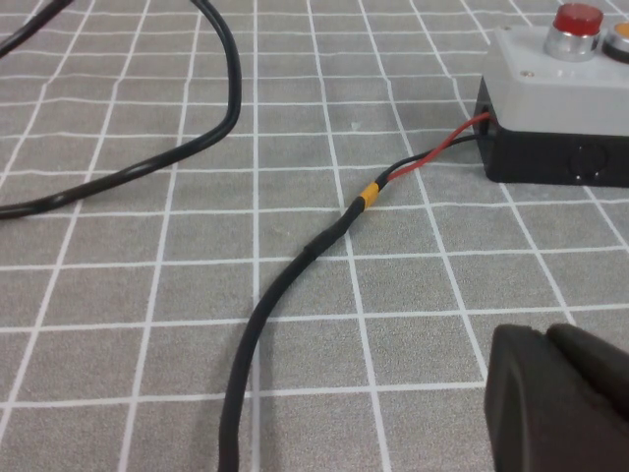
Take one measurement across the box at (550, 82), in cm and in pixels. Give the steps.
Actual span ≈ 8.8 cm
Edges: (550, 25), (550, 184)
Span in the image = 184 - 25 = 159 px
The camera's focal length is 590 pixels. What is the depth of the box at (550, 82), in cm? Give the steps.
Distance = focal length × actual span / span in the image = 590 × 8.8 / 159 = 32.7 cm
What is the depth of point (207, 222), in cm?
32.7
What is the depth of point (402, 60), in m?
0.47
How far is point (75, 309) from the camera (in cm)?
28.1
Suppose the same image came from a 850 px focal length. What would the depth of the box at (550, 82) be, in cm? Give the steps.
Distance = focal length × actual span / span in the image = 850 × 8.8 / 159 = 47.0 cm
